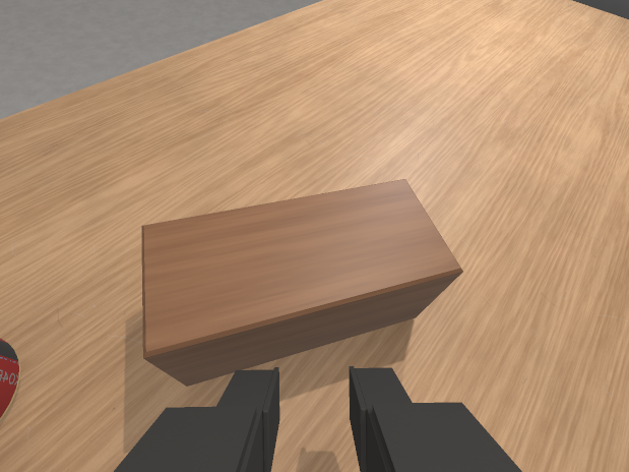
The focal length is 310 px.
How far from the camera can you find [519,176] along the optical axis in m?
0.243

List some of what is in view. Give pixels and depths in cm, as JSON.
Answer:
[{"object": "block", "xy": [287, 278], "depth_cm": 11.5}]

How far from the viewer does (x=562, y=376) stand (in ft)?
0.523

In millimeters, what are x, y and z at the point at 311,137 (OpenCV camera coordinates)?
(-2, -78, 248)

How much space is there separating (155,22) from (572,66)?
2613 millimetres

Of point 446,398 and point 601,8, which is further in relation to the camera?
point 601,8

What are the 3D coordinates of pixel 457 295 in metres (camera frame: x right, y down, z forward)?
(0.083, 0.034, 0.180)

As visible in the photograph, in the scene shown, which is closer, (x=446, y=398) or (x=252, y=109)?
(x=446, y=398)

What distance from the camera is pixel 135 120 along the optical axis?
0.241 meters

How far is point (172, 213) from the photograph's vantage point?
0.195 metres

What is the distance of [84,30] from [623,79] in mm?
2743

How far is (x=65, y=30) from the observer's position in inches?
78.84

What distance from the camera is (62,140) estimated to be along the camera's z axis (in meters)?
0.222

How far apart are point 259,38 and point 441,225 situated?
277 millimetres

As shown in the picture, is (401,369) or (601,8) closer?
(401,369)

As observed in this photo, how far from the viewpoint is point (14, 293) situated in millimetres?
159

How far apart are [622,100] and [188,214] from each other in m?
0.440

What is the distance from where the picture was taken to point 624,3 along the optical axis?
1.492 ft
